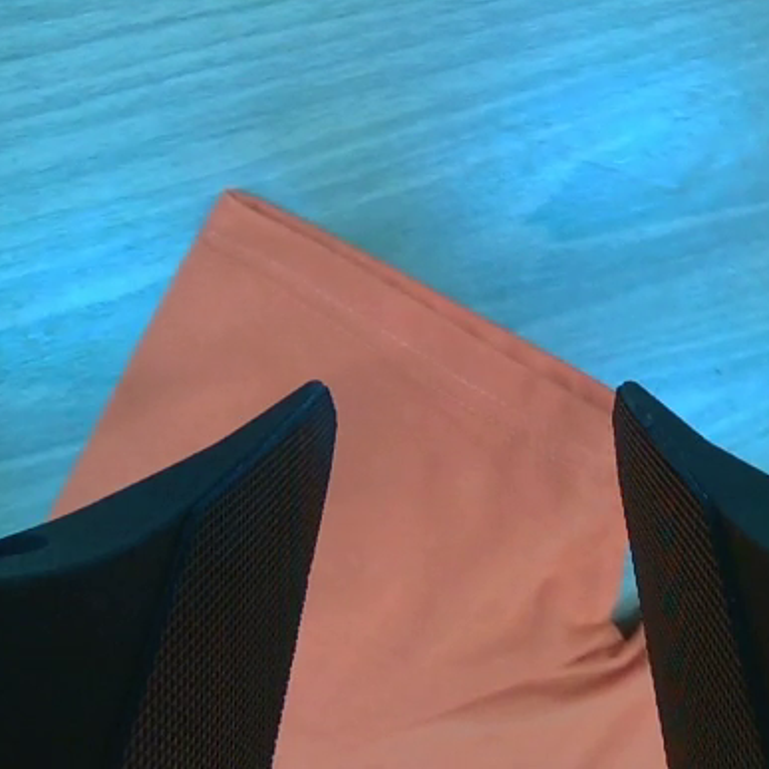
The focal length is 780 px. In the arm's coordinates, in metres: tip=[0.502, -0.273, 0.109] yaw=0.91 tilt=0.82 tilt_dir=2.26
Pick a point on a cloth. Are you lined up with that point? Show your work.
Cloth: at (460, 640)
Going straight down, the gripper lands at: (415, 341)
Gap right in the image ~ 0.013 m
Gap up in the image ~ -0.096 m
Image right, in the arm's axes = (cos(yaw), sin(yaw)) = (cos(0.91), sin(0.91)) = (0.614, 0.790)
Image up, in the arm's axes = (-sin(yaw), cos(yaw)) = (-0.790, 0.614)
Move = gap right * image right + gap up * image up = 0.013 * (0.614, 0.790) + (-0.096) * (-0.790, 0.614) = (0.084, -0.049) m
New position = tip + move = (0.502, -0.273) + (0.084, -0.049) = (0.586, -0.322) m
Distance to move = sqrt(0.084**2 + (-0.049)**2) = 0.097 m
Lined up (within 0.02 m)? 0.097 >= 0.02, so no
